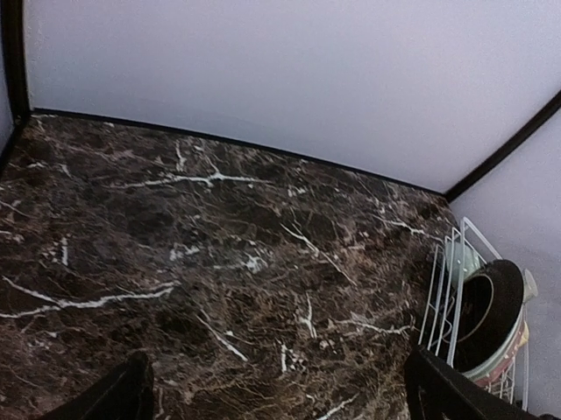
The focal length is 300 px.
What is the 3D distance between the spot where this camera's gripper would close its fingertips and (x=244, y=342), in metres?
0.29

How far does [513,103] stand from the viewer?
584mm

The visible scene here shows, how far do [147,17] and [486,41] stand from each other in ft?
2.05

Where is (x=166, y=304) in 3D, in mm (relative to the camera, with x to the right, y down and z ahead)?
(-132, 116, 344)

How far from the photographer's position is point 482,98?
1.855ft

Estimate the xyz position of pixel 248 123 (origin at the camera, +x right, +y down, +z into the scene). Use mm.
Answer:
(-47, -167, 558)

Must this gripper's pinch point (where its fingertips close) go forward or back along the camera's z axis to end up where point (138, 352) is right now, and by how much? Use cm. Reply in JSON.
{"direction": "forward", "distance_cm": 20.5}

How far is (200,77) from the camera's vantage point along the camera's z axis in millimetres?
455

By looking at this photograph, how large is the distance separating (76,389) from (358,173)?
0.68 metres

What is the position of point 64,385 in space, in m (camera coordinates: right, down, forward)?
(-0.228, 0.191, 0.234)

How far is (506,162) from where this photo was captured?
0.74 m

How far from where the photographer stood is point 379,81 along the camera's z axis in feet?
1.68

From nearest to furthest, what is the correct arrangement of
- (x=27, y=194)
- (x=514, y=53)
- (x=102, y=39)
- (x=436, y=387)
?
(x=436, y=387) < (x=27, y=194) < (x=102, y=39) < (x=514, y=53)

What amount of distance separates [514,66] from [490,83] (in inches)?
3.26

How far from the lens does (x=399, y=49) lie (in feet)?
1.49

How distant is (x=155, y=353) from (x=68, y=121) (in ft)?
1.31

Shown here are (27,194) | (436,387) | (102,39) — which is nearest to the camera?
(436,387)

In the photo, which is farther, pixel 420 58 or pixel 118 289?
pixel 420 58

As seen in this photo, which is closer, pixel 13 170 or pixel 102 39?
pixel 13 170

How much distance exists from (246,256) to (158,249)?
0.13 m

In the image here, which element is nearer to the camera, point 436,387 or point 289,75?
point 436,387

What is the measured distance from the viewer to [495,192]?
77.0 centimetres

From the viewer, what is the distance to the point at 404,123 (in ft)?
2.02

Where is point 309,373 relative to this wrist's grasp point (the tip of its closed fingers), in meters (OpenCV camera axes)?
(0.049, 0.170, 0.280)

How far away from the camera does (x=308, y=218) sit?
53.6cm

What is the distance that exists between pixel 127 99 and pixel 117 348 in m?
0.40

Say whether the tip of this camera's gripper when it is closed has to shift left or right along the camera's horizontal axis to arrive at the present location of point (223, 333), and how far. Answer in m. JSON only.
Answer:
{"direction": "left", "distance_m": 0.066}
